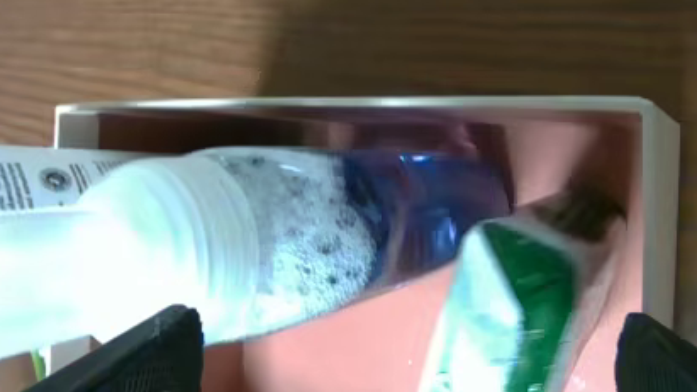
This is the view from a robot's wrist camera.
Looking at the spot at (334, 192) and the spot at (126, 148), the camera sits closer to the spot at (334, 192).
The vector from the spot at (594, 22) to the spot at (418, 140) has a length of 0.077 metres.
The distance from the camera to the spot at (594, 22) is 0.176 metres.
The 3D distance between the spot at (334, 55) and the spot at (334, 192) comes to 0.112 metres.
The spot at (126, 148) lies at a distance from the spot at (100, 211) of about 0.086 metres.
